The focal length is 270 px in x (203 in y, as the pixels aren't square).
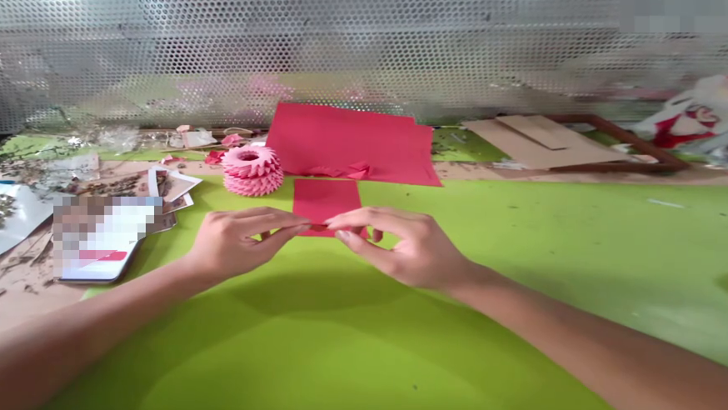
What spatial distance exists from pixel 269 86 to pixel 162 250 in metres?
0.800

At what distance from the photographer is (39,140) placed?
1.162 feet

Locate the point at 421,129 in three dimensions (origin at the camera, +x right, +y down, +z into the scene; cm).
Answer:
(11.5, -21.0, 59.6)

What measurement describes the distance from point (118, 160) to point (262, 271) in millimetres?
448

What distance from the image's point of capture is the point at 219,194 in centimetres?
38.9

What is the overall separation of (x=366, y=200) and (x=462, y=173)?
0.219m

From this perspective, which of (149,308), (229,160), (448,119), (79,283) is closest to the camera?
(149,308)

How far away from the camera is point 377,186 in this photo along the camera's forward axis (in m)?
0.479

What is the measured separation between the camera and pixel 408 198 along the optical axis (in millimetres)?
468

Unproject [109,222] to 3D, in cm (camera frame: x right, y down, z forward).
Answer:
(-35.6, 4.1, 29.9)

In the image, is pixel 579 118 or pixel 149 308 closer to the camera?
pixel 149 308

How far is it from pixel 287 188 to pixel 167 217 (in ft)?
0.648

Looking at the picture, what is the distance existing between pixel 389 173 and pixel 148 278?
1.401 feet

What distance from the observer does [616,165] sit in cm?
64.5

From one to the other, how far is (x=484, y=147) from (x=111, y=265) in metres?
0.712

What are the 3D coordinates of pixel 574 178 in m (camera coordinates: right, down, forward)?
(0.354, -0.069, 0.602)

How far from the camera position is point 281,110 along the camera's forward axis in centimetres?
52.0

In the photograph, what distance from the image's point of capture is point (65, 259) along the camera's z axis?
24.2cm

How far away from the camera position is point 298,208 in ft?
1.313

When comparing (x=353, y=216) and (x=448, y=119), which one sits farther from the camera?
(x=448, y=119)

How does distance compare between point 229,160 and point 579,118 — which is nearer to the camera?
point 229,160

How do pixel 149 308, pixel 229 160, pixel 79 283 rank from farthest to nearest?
1. pixel 229 160
2. pixel 79 283
3. pixel 149 308

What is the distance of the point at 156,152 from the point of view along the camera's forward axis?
45.7 cm
